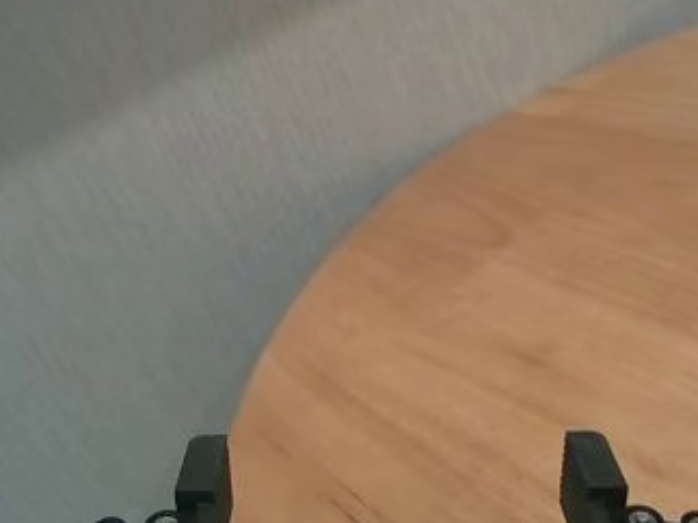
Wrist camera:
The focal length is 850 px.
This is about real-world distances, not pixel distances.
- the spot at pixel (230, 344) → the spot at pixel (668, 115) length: 30.4cm.
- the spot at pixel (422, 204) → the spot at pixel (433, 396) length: 16.3cm.
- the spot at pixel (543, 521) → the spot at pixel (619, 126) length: 27.1cm.
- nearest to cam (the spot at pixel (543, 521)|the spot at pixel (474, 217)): The spot at pixel (543, 521).
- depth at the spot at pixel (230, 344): 55.8cm.
